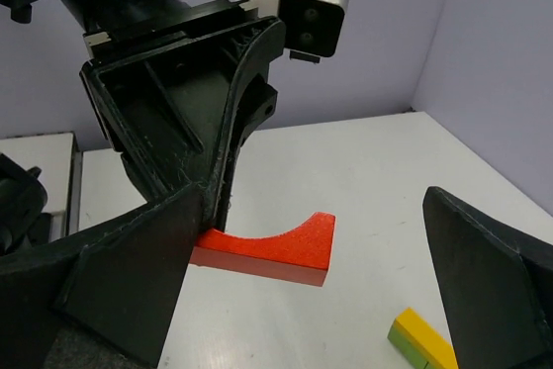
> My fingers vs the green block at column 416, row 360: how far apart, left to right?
10.2 cm right.
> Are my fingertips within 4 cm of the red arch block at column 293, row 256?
Yes
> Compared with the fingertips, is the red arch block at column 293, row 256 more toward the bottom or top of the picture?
The red arch block at column 293, row 256 is nearer the bottom of the picture than the fingertips.
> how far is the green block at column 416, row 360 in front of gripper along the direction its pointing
Around 0.7 cm forward.
